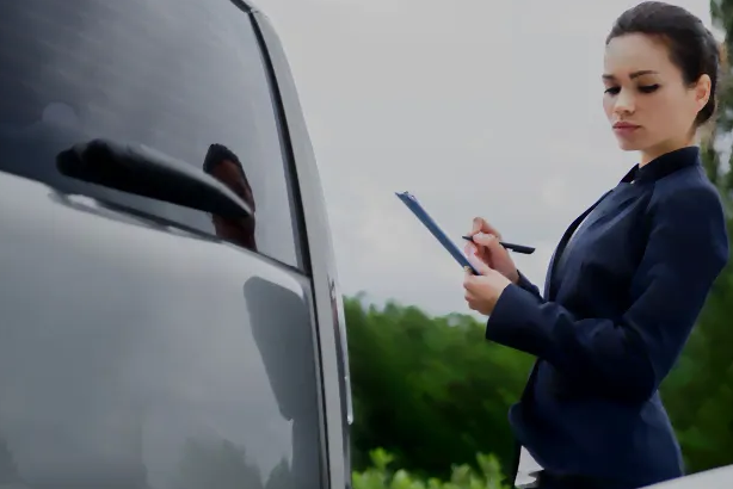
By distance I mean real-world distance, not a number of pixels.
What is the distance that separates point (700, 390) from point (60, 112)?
5506mm

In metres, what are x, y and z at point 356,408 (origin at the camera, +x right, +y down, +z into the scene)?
(-0.07, 1.08, 8.64)

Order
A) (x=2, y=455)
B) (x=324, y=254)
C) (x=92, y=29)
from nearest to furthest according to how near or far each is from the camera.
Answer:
(x=2, y=455) < (x=92, y=29) < (x=324, y=254)

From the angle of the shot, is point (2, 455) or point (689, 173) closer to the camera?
point (2, 455)

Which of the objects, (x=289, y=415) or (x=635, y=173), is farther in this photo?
(x=635, y=173)

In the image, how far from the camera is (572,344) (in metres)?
2.44

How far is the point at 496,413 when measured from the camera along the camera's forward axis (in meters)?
8.36

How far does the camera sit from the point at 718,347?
6.55 m

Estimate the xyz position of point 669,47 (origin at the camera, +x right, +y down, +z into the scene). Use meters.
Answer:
(0.62, -0.40, 2.69)

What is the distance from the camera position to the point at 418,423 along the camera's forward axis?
864 centimetres

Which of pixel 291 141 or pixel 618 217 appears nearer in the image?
pixel 291 141

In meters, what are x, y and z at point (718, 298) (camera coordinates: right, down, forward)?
(1.78, 0.27, 6.60)

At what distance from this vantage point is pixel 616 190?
8.83 ft

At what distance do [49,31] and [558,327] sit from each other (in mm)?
1229

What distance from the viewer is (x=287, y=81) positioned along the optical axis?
204 centimetres

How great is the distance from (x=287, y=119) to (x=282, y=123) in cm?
2

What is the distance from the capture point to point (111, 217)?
1527 millimetres

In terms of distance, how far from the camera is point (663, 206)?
8.17ft

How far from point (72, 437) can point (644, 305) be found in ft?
4.36

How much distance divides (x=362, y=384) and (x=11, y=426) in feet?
24.3

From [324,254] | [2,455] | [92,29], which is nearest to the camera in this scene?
[2,455]

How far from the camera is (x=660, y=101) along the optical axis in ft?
8.75

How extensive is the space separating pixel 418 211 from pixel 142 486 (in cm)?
139
